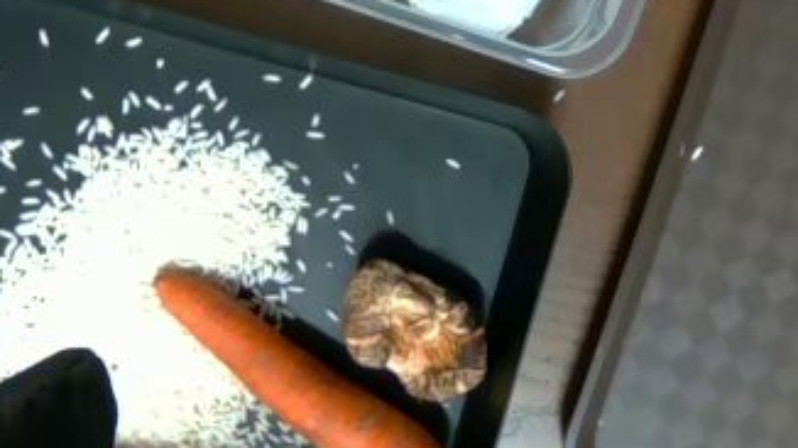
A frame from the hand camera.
The distance between the lens and the brown food scrap is 304 millimeters.
To bring the tool in line with the carrot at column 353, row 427, nudge it left.
In the camera picture, the vertical way to aim at the carrot is down.
The approach-axis offset between the TCP and the carrot is 146 millimeters.
